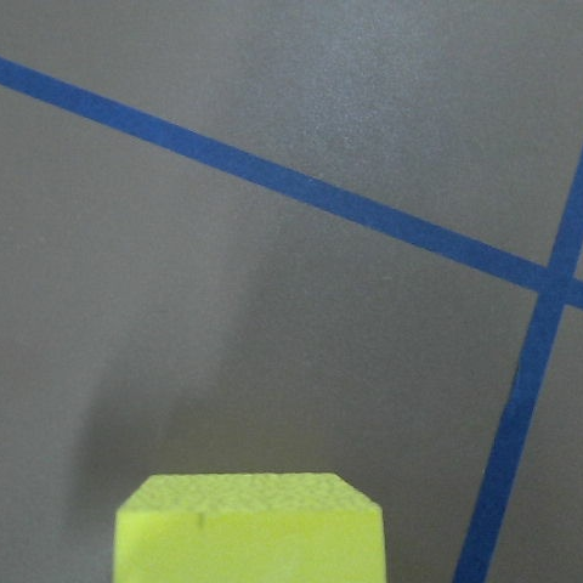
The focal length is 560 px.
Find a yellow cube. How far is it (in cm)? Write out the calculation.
Location: (207, 527)
Opposite edges: (117, 528), (381, 528)
Apparent size = 381 - 117 = 264 px
Actual size ~ 5.9 cm
Depth = focal length * actual size / apparent size = 560 * 5.9 / 264 = 12.5 cm
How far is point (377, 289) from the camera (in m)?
0.196
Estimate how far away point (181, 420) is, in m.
0.186
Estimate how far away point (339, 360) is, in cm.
19.1
